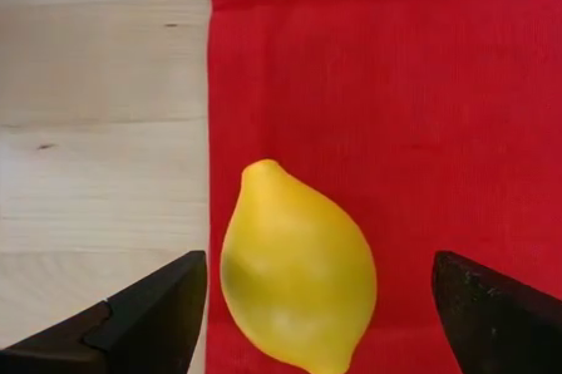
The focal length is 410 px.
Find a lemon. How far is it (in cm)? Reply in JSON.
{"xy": [297, 271], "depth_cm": 10.1}
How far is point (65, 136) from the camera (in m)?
0.135
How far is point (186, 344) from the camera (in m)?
0.088
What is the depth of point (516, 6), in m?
0.126
